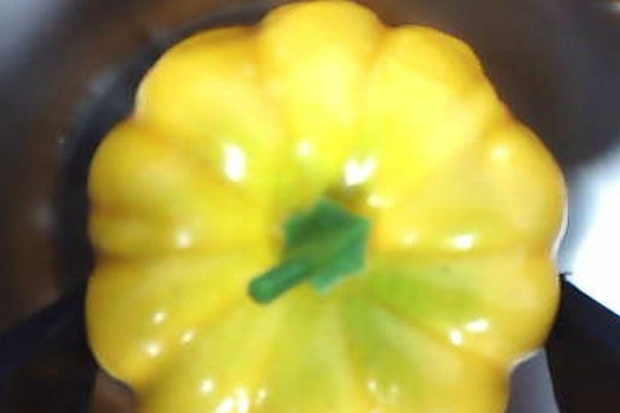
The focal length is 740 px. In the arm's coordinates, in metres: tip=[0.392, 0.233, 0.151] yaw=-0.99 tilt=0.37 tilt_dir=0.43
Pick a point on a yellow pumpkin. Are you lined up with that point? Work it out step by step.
Yellow pumpkin: pixel (310, 228)
Where the gripper would land: (326, 304)
Gap right in the picture ≈ -0.004 m
Gap up in the picture ≈ 0.017 m
Picture right, in the arm's axes = (cos(yaw), sin(yaw)) = (cos(-0.99), sin(-0.99)) = (0.549, -0.836)
Picture up, in the arm's axes = (-sin(yaw), cos(yaw)) = (0.836, 0.549)
Move = gap right × picture right + gap up × picture up = -0.004 × (0.549, -0.836) + 0.017 × (0.836, 0.549) = (0.012, 0.013) m
Target = tip + move = (0.392, 0.233) + (0.012, 0.013) = (0.404, 0.246) m
Distance to move = √(0.012² + 0.013²) = 0.018 m
Lined up (within 0.02 m)? 0.018 < 0.02, so yes
